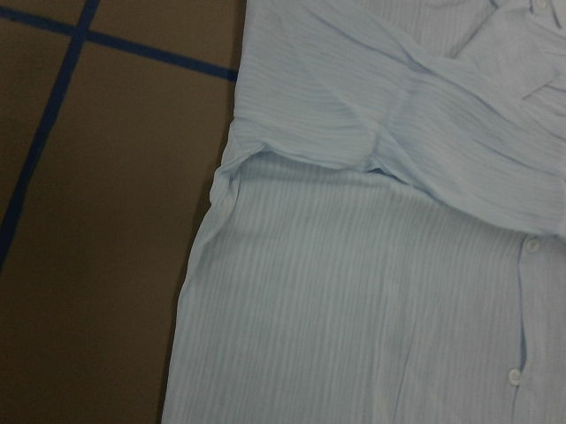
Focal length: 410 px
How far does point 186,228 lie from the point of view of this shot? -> Roughly 30 cm
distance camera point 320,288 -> Roughly 31 cm
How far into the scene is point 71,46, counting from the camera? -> Roughly 31 cm
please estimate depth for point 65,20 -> Roughly 31 cm
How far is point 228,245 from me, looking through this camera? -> Roughly 30 cm
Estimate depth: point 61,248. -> Roughly 28 cm
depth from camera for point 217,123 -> Roughly 32 cm
